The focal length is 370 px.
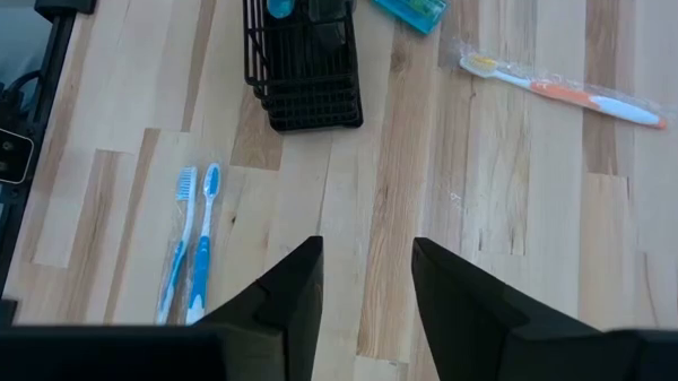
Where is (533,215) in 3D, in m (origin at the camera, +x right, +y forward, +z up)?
(0.167, 0.313, -0.021)

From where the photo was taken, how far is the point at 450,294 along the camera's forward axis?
0.251 ft

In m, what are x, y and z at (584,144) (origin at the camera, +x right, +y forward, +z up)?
(0.216, 0.321, 0.041)

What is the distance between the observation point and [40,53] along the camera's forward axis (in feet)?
1.185

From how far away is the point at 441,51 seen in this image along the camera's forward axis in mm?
340

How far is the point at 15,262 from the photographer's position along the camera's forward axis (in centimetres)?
32.5

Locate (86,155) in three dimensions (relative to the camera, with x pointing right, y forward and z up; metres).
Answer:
(-0.238, 0.338, 0.033)

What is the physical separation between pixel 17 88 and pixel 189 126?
0.514 feet

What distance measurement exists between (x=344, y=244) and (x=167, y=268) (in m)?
0.157

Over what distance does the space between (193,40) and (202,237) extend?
19.3 centimetres

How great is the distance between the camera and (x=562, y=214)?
0.312m

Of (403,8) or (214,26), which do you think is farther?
(214,26)

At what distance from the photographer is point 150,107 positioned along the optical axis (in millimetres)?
343

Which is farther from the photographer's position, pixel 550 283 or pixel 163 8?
pixel 163 8

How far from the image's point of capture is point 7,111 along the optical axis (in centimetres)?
31.4

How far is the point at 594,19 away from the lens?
13.34 inches

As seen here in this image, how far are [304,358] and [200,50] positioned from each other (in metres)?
0.347

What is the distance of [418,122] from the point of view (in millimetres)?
330

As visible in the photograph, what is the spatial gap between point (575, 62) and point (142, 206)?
41.6 centimetres

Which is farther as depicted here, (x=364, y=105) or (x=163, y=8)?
(x=163, y=8)
